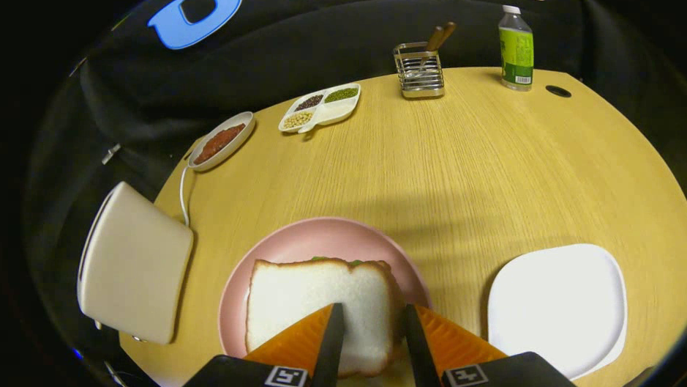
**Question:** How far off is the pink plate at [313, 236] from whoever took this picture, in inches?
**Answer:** 9.4

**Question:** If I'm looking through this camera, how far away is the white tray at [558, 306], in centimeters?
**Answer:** 11.2

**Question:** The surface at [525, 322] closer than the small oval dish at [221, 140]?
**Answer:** Yes

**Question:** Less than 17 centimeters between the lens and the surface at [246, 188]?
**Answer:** No

